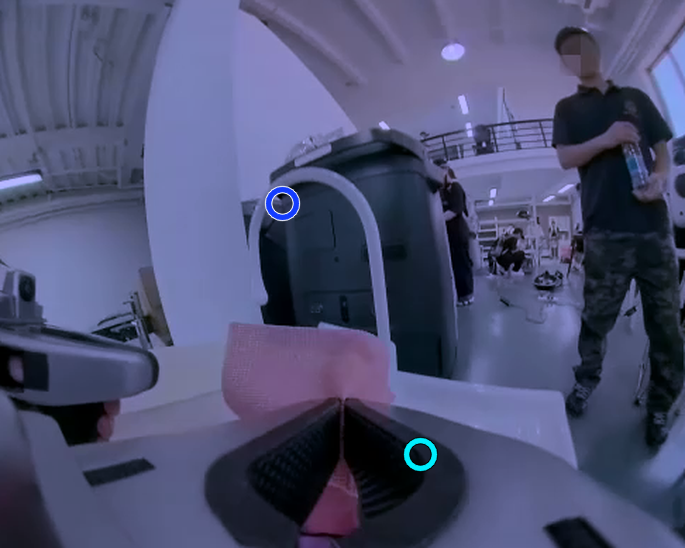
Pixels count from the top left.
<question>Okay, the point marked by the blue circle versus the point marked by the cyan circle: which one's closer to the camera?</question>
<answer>the point marked by the cyan circle</answer>
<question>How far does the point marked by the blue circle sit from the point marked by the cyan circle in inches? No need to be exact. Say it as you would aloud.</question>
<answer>thirty-two inches</answer>
